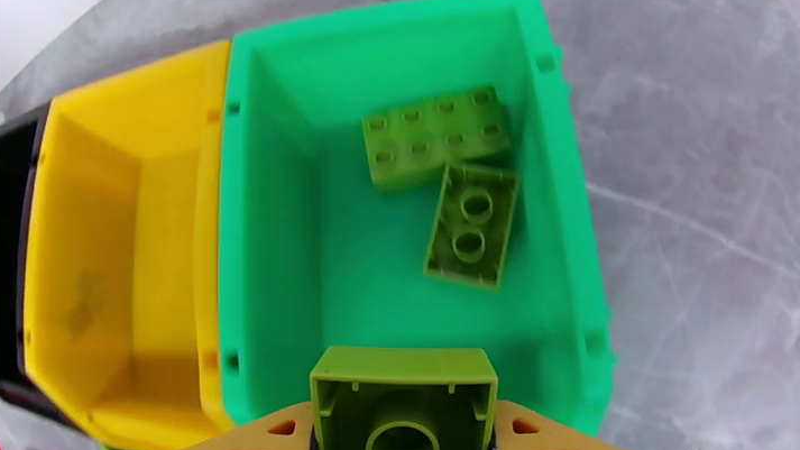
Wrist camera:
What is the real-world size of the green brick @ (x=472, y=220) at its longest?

4.7 centimetres.

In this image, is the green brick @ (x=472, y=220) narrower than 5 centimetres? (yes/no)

Yes.

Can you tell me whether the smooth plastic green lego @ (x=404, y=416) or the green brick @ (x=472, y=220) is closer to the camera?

I'd say the smooth plastic green lego.

